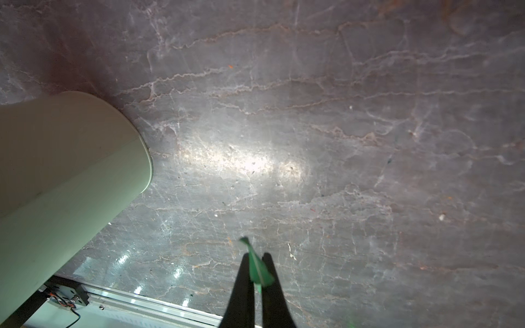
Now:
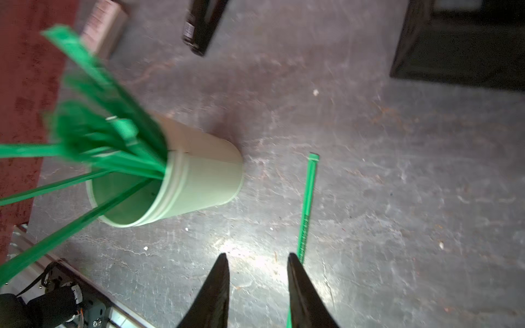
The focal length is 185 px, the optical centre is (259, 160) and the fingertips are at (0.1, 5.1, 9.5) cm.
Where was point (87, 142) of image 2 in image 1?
out of view
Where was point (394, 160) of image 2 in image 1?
[409, 104]
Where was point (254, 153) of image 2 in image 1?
[151, 114]
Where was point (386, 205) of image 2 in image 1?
[377, 177]
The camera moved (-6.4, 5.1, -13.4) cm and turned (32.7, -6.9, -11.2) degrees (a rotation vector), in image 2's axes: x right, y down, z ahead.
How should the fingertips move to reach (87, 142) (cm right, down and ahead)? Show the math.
Match in image 1: out of view, so can't triangulate
Depth ≈ 9.8 cm
Right of the camera = (x − centre x) × depth / focal length = (87 − 259) × 9.8 / 185 = -9.1 cm
Down from the camera = (y − centre y) × depth / focal length = (142 − 160) × 9.8 / 185 = -1.0 cm
From the fingertips = (right, down, depth) − fingertips = (-9.1, -1.0, 9.8) − (0.1, 5.1, 9.5) = (-9.2, -6.1, 0.3) cm
Between the fingers? no
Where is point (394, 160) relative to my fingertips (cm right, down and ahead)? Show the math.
Match in image 1: (409, 104)
Lens distortion: small
Without the rotation = (409, 104) rotated by (-32.7, 6.9, 11.2) degrees = (456, 250)
Shift in y = 250 − 160 = 90 px
Pixels from centre = 250 − 160 = 90 px
Depth = (focal length × move down − pixels from centre × move ahead) / shift = (185 × 5.1 − 90 × (-13.4)) / 90 = (943.5 − (-1206)) / 90 = 2149.5 / 90 = 23.9 cm
Right of the camera ≈ 17.6 cm
Down from the camera ≈ -0.1 cm
From the fingertips = (right, down, depth) − fingertips = (17.6, -0.1, 23.9) − (0.1, 5.1, 9.5) = (17.5, -5.2, 14.4) cm
Between the fingers? no
